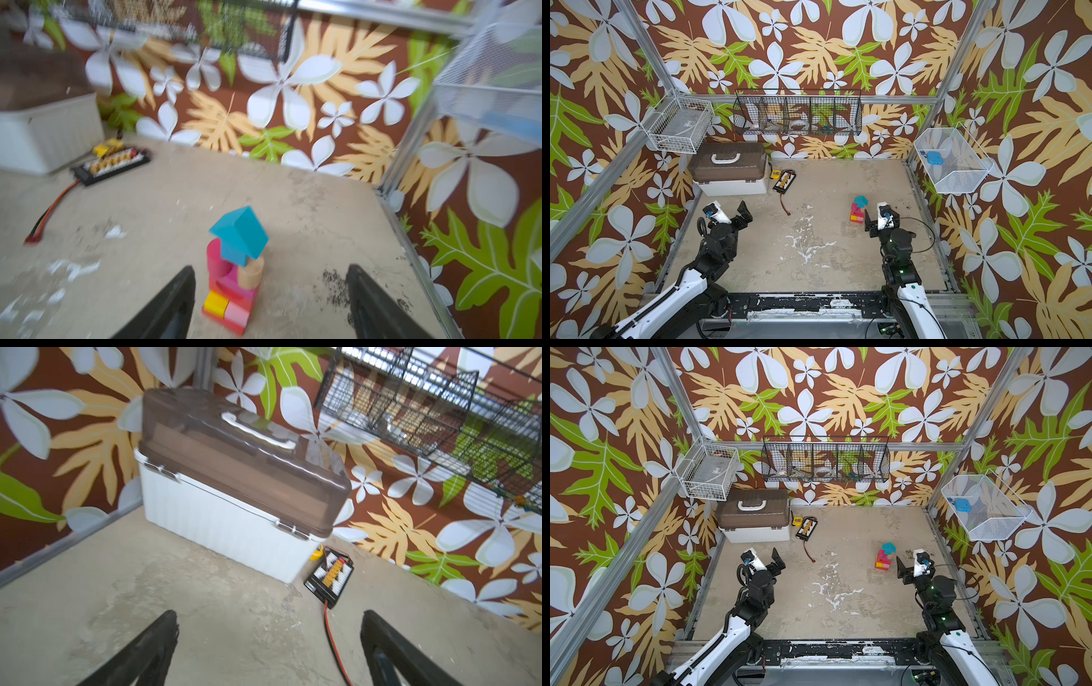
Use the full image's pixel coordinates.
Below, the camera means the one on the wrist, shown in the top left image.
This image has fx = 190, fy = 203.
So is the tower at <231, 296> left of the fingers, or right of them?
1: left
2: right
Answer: 1
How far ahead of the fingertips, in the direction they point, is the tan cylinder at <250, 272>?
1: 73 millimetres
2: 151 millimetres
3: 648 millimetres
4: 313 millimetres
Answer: 1
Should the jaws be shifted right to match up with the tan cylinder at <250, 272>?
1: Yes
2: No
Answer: 2
